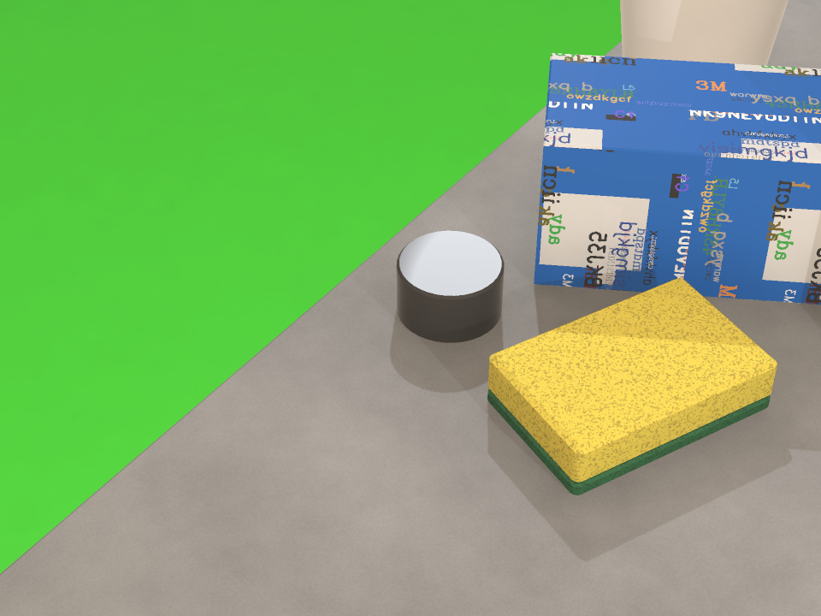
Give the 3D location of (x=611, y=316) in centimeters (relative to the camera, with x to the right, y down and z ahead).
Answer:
(7.8, 0.3, 60.4)

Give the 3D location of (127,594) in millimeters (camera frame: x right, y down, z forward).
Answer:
(-96, 97, 533)

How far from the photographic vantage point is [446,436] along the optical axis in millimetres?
589

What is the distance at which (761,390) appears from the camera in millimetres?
590

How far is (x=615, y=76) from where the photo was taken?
645 mm

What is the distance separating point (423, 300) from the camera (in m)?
0.62

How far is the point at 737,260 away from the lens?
63.5 centimetres

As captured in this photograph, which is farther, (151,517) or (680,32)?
(680,32)

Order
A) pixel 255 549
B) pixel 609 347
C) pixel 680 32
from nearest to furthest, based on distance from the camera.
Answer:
1. pixel 255 549
2. pixel 609 347
3. pixel 680 32

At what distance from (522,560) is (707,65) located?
0.763 feet

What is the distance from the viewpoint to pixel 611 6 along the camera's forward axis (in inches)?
104.02

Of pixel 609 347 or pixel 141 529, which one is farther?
pixel 609 347

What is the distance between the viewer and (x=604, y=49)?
2.54 meters

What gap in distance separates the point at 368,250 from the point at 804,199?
1.55 m

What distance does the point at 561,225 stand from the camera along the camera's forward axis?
0.63 metres

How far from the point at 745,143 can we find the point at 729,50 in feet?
0.34

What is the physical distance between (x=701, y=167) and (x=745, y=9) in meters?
0.11

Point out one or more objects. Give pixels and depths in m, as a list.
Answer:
- cylinder [450,287]: 0.616 m
